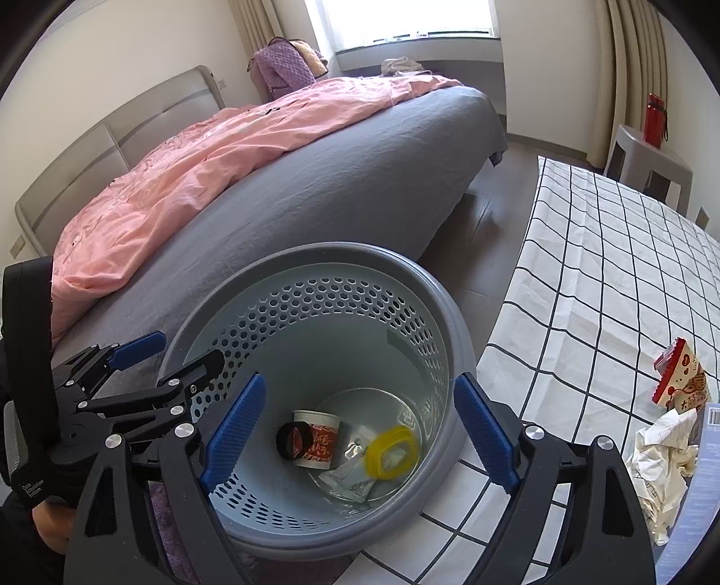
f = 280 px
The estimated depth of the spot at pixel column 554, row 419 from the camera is 13.4 cm.
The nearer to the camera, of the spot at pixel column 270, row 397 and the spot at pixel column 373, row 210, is the spot at pixel column 270, row 397.
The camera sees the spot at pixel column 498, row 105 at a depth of 152.9 cm.
